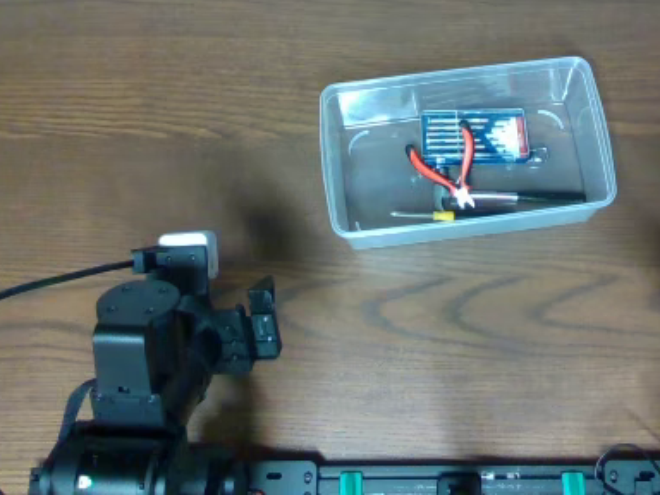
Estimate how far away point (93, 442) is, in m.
0.52
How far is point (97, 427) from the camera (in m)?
0.55
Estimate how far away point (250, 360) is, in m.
0.68
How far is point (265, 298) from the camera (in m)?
0.68
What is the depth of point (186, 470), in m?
0.56
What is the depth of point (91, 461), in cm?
51.1
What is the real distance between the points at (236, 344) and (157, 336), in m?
0.13
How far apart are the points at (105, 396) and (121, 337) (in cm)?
5.2
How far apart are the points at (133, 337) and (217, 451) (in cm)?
23.4
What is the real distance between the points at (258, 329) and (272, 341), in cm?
1.7
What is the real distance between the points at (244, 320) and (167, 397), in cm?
10.4
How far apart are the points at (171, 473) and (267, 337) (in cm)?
17.7
